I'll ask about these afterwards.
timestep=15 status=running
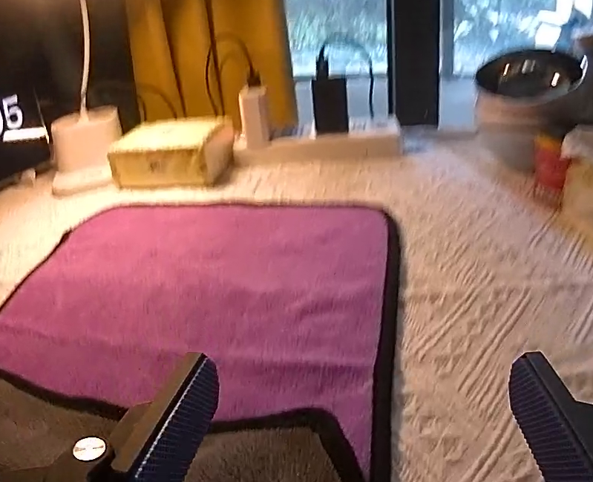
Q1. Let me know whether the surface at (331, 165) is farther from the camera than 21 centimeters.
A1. yes

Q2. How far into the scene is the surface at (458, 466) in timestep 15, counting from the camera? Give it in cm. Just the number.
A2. 17.2

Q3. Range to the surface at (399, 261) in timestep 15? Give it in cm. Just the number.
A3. 30.8

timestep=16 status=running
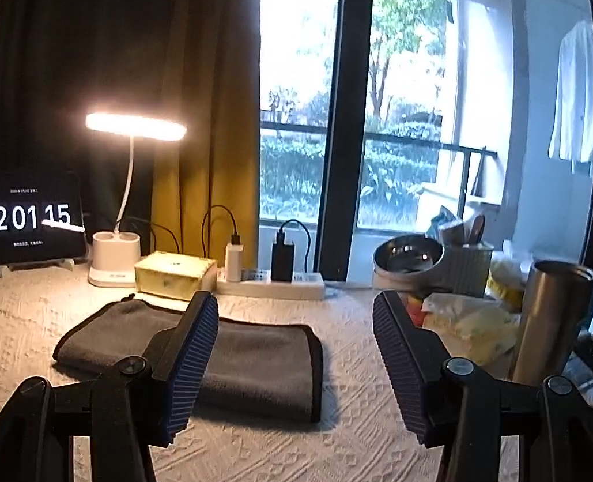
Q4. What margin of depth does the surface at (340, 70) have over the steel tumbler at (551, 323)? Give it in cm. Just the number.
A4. 36.9

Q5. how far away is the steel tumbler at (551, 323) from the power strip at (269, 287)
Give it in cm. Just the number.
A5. 43.9

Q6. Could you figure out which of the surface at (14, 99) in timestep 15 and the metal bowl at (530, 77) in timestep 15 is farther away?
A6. surface at (14, 99) in timestep 15

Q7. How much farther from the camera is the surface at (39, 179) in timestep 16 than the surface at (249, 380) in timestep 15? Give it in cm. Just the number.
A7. 32.8

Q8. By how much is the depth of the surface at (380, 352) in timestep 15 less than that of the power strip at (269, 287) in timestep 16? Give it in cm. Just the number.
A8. 36.9

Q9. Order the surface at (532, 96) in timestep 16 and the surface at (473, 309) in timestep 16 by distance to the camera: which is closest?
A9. surface at (473, 309) in timestep 16

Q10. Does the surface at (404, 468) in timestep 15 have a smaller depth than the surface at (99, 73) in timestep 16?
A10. yes

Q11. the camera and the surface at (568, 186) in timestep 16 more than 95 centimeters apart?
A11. yes

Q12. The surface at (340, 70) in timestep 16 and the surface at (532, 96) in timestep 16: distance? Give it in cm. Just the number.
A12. 183.6

